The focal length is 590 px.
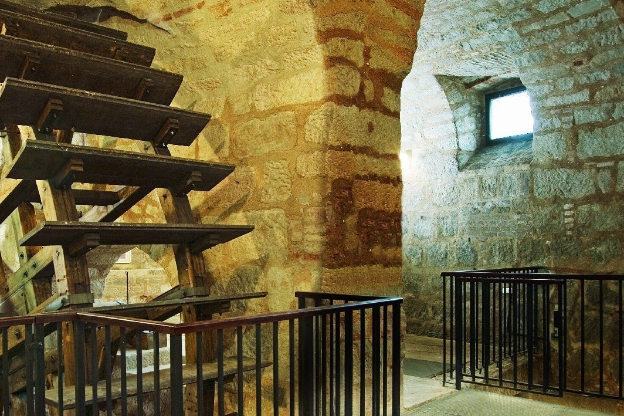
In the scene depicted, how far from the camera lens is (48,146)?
2.81 m

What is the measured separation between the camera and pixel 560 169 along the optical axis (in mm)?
6625

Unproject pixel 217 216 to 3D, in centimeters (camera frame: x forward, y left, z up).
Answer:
(429, 70, -7)

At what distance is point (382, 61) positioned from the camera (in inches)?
161

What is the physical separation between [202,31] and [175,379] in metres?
2.87

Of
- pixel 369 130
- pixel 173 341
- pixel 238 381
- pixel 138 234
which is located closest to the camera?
pixel 173 341

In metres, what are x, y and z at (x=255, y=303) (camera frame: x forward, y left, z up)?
(4.00, 0.39, -0.65)

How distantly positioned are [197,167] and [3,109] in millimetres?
1138

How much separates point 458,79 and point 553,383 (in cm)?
376

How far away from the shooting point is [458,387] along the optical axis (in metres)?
4.71

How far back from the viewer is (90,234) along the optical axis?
301 cm

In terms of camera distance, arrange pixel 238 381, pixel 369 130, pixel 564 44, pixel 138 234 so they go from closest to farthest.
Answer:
pixel 238 381, pixel 138 234, pixel 369 130, pixel 564 44

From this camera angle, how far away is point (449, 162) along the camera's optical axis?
25.7ft

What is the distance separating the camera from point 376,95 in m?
4.04

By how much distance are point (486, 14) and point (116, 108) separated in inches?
169

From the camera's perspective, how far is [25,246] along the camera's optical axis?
392 cm

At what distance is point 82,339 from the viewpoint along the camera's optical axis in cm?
242

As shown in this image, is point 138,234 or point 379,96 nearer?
point 138,234

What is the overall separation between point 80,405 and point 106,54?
2.46 meters

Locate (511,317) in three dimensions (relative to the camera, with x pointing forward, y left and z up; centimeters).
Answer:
(596, -189, -107)

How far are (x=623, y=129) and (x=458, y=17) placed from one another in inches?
75.2

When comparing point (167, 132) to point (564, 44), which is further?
point (564, 44)
